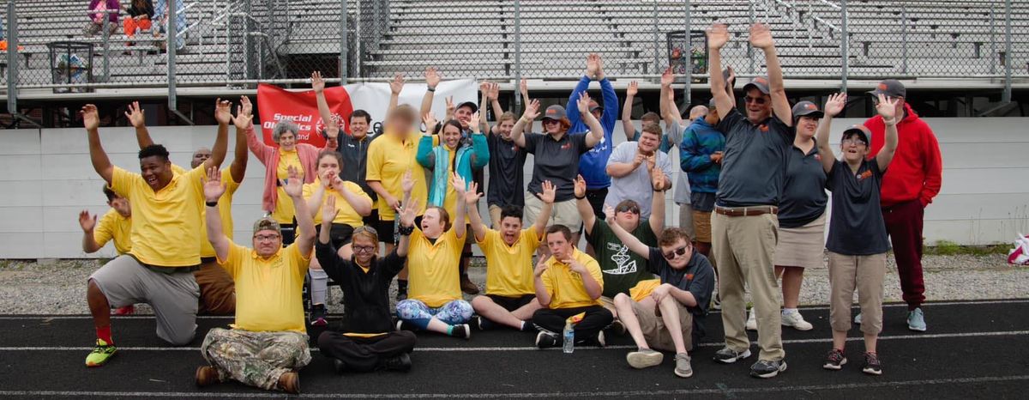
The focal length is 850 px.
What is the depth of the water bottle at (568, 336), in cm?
617.6
